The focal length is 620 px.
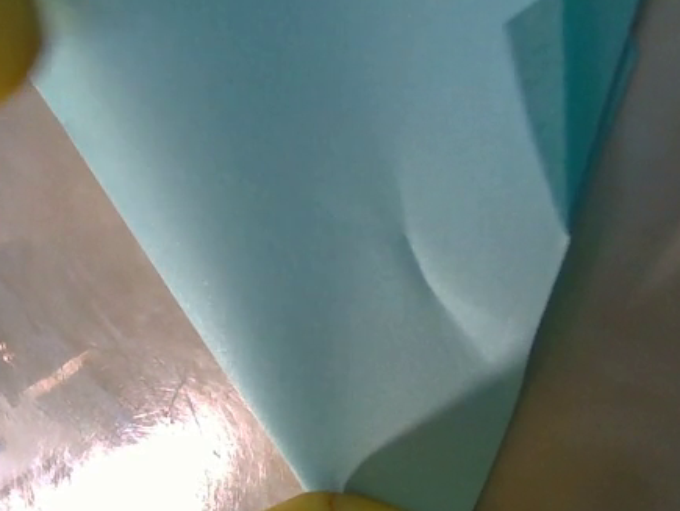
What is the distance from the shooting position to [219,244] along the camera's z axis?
0.09 meters

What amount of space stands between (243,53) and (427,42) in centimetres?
2.3

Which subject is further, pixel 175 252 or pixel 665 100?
pixel 175 252

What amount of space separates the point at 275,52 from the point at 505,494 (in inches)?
2.24

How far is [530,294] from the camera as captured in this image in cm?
6.1

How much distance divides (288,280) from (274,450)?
0.106 ft

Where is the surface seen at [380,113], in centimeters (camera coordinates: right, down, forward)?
(0.4, -1.4, 6.4)

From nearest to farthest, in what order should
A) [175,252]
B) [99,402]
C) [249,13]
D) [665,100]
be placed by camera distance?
[665,100], [249,13], [175,252], [99,402]

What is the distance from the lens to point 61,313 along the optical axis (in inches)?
4.89

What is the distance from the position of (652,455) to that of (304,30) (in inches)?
2.17

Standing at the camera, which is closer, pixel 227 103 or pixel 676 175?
pixel 676 175

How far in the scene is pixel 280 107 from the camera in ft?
0.23

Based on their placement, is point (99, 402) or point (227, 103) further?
point (99, 402)

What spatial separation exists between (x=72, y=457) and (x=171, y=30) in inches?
4.55

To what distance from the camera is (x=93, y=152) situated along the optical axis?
0.10 meters

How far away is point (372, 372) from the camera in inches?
3.02

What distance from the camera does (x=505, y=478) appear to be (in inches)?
2.76

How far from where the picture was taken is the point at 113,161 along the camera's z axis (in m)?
0.09

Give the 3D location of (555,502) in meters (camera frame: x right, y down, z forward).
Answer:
(0.024, 0.027, 0.067)

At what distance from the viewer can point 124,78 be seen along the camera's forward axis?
8.5 cm

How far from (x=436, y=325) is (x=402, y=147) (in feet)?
0.07

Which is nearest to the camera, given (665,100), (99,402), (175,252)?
(665,100)

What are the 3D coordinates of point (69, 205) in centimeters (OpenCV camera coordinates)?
(-4.8, -0.9, 10.8)
